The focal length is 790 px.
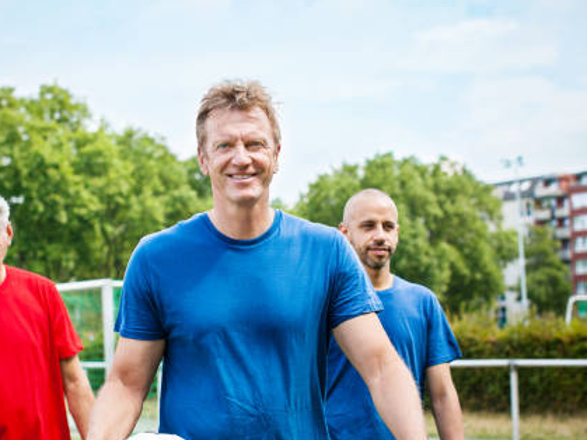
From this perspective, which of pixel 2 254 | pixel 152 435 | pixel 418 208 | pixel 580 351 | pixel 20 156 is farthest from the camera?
pixel 418 208

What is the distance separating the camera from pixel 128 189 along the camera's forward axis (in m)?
32.9

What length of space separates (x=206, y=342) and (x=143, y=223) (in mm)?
31984

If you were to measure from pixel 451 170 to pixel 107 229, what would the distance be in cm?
2342

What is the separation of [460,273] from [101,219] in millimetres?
21391

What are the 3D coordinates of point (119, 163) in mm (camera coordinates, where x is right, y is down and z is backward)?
(-7392, -2416, -33384)

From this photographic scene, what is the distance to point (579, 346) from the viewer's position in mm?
13411

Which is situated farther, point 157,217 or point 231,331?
point 157,217

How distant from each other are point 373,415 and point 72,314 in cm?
1144

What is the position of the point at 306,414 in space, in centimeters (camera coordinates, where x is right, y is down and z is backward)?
(4, 62, -253)

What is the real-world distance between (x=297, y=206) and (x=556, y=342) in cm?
3197

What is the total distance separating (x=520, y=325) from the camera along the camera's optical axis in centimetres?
1423

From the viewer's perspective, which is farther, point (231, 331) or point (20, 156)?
point (20, 156)

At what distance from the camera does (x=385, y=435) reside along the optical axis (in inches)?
151

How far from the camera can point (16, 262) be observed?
102 feet

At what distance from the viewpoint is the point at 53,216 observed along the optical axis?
1190 inches

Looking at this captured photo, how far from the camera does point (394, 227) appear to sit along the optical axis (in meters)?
4.42

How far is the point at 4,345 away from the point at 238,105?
1.91 metres

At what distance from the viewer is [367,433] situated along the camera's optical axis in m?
3.83

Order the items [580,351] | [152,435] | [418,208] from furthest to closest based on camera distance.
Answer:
1. [418,208]
2. [580,351]
3. [152,435]

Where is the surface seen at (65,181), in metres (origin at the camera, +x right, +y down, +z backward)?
(-8.89, -1.50, -30.43)

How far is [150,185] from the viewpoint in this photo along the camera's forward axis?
119ft

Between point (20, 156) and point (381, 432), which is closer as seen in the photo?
point (381, 432)
